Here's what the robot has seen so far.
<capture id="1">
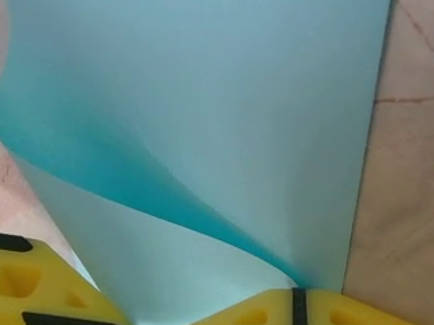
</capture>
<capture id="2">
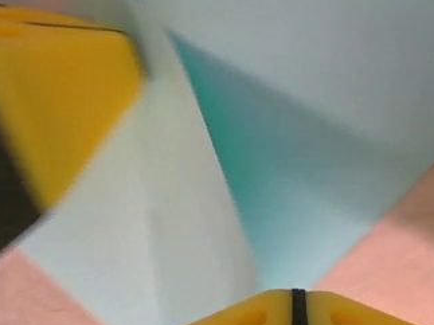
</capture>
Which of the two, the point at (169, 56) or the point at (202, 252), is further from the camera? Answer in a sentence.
Of the pair the point at (169, 56) and the point at (202, 252), the one farther out is the point at (202, 252).
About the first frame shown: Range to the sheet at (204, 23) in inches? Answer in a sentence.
The sheet at (204, 23) lies at roughly 3 inches from the camera.
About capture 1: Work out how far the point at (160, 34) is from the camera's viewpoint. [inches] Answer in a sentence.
Along the camera's viewing axis, the point at (160, 34) is 3 inches out.
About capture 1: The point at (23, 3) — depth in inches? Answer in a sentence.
Along the camera's viewing axis, the point at (23, 3) is 5 inches out.
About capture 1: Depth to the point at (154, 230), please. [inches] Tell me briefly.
The point at (154, 230) sits 4 inches from the camera.
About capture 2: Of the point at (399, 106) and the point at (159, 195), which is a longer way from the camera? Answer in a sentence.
When the point at (399, 106) and the point at (159, 195) are compared by camera distance, the farther is the point at (159, 195).
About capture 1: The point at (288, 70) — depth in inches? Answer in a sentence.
The distance from the camera to the point at (288, 70) comes out to 3 inches.
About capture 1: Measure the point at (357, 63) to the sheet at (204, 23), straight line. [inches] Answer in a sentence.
The distance from the point at (357, 63) to the sheet at (204, 23) is 1 inch.
